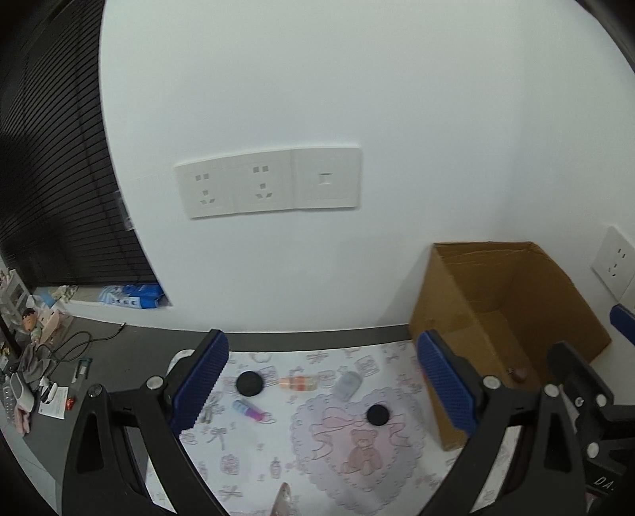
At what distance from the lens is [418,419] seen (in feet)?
1.100

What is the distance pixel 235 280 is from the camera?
1.334ft

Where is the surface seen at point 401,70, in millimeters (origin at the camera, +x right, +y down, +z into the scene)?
(93, -230, 213)

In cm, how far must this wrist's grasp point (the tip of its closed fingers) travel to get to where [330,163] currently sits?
22.4

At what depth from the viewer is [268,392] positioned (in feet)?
1.282

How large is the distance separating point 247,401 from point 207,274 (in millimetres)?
241

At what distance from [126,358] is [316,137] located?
0.626 m

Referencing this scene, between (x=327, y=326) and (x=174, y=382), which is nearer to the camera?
(x=174, y=382)

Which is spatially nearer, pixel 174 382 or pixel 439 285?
pixel 174 382

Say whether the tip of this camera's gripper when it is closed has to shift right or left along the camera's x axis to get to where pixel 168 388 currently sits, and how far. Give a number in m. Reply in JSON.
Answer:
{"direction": "left", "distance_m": 0.052}

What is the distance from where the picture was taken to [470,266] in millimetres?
397

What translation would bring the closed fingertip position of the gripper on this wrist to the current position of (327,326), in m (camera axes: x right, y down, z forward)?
(0.009, 0.100, 0.367)

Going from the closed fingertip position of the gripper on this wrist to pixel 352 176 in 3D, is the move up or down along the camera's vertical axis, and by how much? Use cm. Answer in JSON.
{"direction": "up", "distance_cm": 14.6}

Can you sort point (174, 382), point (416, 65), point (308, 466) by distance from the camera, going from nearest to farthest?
point (174, 382)
point (416, 65)
point (308, 466)

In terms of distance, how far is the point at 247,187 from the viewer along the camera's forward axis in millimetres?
302

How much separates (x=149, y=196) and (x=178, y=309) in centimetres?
25.9

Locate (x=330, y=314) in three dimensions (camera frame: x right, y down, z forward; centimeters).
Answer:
(1.3, 10.3, 47.3)

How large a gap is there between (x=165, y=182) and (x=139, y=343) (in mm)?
425

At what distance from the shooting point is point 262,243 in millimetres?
362

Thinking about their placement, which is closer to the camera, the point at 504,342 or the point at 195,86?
the point at 195,86

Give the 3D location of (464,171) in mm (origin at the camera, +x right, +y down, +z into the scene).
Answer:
(206, -133, 297)

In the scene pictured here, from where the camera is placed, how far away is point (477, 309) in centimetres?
47.7

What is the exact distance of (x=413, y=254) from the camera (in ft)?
1.276

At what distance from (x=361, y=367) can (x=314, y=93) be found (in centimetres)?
44.9

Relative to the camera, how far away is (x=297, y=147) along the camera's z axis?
275 millimetres

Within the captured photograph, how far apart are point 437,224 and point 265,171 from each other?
10.59 inches

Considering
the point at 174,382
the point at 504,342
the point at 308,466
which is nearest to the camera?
the point at 174,382
